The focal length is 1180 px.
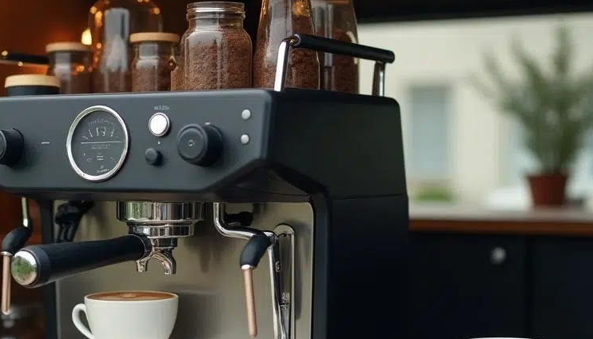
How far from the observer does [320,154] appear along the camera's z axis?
1.38 metres

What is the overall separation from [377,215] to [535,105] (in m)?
3.32

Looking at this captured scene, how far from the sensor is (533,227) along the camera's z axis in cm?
334

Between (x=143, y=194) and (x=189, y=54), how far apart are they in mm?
184

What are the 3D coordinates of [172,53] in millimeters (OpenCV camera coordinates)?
(-164, -152, 1553)

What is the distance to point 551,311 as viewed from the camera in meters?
3.32

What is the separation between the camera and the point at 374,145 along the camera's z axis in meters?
1.52

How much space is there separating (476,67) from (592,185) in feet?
4.67

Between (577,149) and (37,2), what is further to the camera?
(577,149)

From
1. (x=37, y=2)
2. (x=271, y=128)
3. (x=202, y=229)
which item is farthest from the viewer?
(x=37, y=2)

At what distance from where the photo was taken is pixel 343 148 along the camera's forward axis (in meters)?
1.44

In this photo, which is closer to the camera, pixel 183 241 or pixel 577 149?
pixel 183 241

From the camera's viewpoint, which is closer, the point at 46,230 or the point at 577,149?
the point at 46,230

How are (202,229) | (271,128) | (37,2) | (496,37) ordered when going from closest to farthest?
(271,128) → (202,229) → (37,2) → (496,37)

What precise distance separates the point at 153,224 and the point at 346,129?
0.26m

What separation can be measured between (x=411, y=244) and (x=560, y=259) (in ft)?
1.43

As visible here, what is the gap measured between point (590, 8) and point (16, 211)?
1.73m

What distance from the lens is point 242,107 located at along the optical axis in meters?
1.29

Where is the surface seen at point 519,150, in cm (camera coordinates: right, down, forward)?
(187, -15, 1009)

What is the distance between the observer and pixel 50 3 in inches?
97.5

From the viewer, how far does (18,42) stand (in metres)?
2.37

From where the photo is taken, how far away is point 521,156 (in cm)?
1023

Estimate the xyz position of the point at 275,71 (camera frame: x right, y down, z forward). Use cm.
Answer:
(-3, -12, 141)
